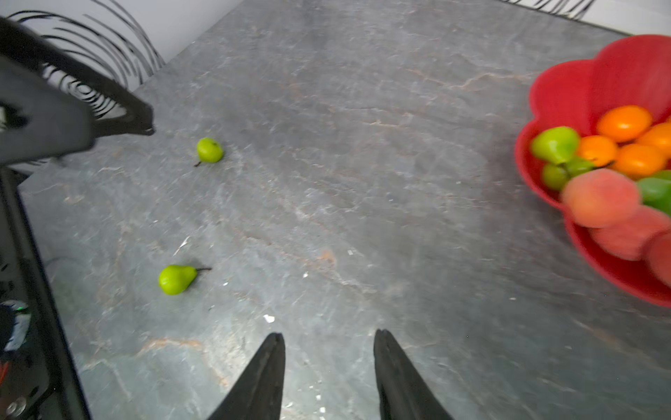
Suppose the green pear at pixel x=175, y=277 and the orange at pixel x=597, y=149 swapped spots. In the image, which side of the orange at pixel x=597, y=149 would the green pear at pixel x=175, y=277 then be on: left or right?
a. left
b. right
b
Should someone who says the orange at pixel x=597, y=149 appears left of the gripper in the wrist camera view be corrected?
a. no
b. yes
b
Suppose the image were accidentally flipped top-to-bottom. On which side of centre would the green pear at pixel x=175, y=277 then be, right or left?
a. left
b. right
a
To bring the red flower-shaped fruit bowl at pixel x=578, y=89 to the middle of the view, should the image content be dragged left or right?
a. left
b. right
a
